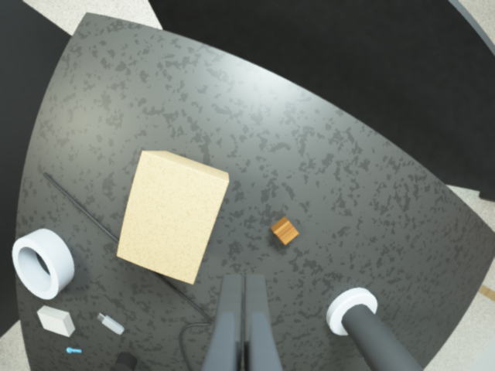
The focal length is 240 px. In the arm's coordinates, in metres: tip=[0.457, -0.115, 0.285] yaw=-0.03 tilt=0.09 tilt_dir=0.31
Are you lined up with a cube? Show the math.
Cube: pixel (285, 230)
Spot straight below the gripper: (231, 200)
Offset right in the image ≈ 0.064 m
Offset up in the image ≈ -0.034 m
Image right, in the arm's axes = (cos(yaw), sin(yaw)) = (cos(-0.03), sin(-0.03)) = (1.000, -0.030)
Image up, in the arm's axes = (-sin(yaw), cos(yaw)) = (0.030, 1.000)
Move = offset right × image right + offset up × image up = 0.064 × (1.000, -0.030) + (-0.034) × (0.030, 1.000) = (0.063, -0.036) m
Goal = tip + move = (0.457, -0.115) + (0.063, -0.036) = (0.520, -0.151) m
Distance to move = √(0.063² + (-0.036)²) = 0.073 m
Lined up (within 0.02 m)? 0.073 ≥ 0.02, so no
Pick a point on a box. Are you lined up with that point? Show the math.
Box: pixel (171, 214)
Spot straight below the gripper: (231, 200)
Offset right in the image ≈ -0.057 m
Offset up in the image ≈ 0.006 m (measured parallel to the ground, though from here the point appears below the landing spot)
Image right, in the arm's axes = (cos(yaw), sin(yaw)) = (cos(-0.03), sin(-0.03)) = (1.000, -0.030)
Image up, in the arm's axes = (-sin(yaw), cos(yaw)) = (0.030, 1.000)
Move = offset right × image right + offset up × image up = -0.057 × (1.000, -0.030) + 0.006 × (0.030, 1.000) = (-0.057, 0.008) m
Goal = tip + move = (0.457, -0.115) + (-0.057, 0.008) = (0.400, -0.107) m
Distance to move = √((-0.057)² + 0.008²) = 0.058 m
Lined up (within 0.02 m)? 0.058 ≥ 0.02, so no
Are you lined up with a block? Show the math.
Block: pixel (56, 321)
Spot straight below the gripper: (231, 200)
Offset right in the image ≈ -0.319 m
Offset up in the image ≈ -0.215 m
Image right, in the arm's axes = (cos(yaw), sin(yaw)) = (cos(-0.03), sin(-0.03)) = (1.000, -0.030)
Image up, in the arm's axes = (-sin(yaw), cos(yaw)) = (0.030, 1.000)
Move = offset right × image right + offset up × image up = -0.319 × (1.000, -0.030) + (-0.215) × (0.030, 1.000) = (-0.325, -0.205) m
Goal = tip + move = (0.457, -0.115) + (-0.325, -0.205) = (0.132, -0.320) m
Distance to move = √((-0.325)² + (-0.205)²) = 0.384 m
Lined up (within 0.02 m)? 0.384 ≥ 0.02, so no
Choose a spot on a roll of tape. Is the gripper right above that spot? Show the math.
Roll of tape: pixel (52, 257)
Spot straight below the gripper: (231, 200)
Offset right in the image ≈ -0.259 m
Offset up in the image ≈ -0.075 m
Image right, in the arm's axes = (cos(yaw), sin(yaw)) = (cos(-0.03), sin(-0.03)) = (1.000, -0.030)
Image up, in the arm's axes = (-sin(yaw), cos(yaw)) = (0.030, 1.000)
Move = offset right × image right + offset up × image up = -0.259 × (1.000, -0.030) + (-0.075) × (0.030, 1.000) = (-0.261, -0.067) m
Goal = tip + move = (0.457, -0.115) + (-0.261, -0.067) = (0.196, -0.182) m
Distance to move = √((-0.261)² + (-0.067)²) = 0.269 m
Lined up (within 0.02 m)? 0.269 ≥ 0.02, so no
